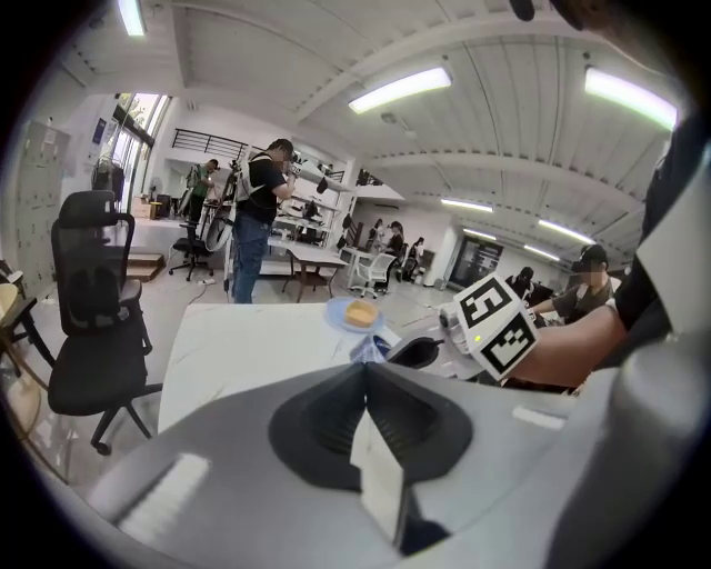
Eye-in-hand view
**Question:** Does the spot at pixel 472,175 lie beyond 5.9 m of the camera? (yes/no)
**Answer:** No

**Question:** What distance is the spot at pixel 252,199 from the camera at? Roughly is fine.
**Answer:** 1.0 m

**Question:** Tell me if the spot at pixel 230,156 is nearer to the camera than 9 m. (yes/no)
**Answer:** Yes

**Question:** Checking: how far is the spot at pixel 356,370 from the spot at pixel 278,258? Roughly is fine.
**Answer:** 3.4 m

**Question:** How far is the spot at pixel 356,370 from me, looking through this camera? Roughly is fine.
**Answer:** 0.1 m

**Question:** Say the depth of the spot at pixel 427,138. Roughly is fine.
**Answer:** 2.0 m

